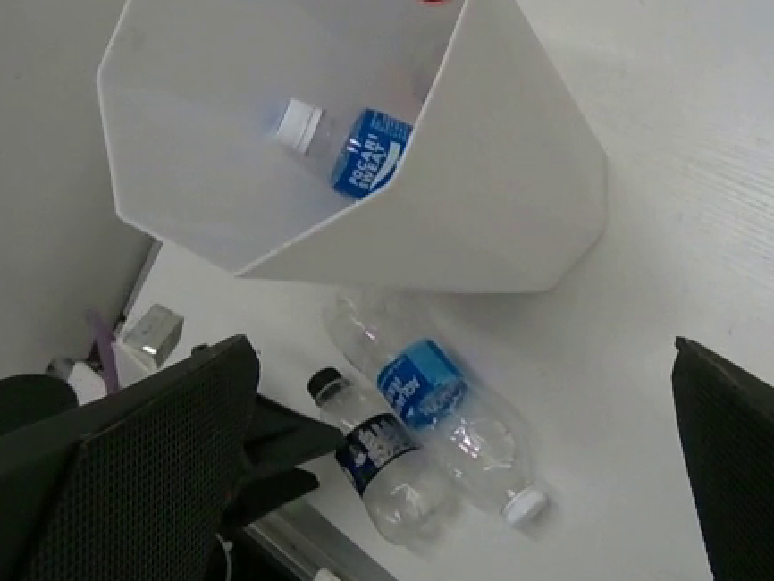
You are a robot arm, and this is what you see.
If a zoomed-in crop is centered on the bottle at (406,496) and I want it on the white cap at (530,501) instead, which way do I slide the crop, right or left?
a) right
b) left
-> a
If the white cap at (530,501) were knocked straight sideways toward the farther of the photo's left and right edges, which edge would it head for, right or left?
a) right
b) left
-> b
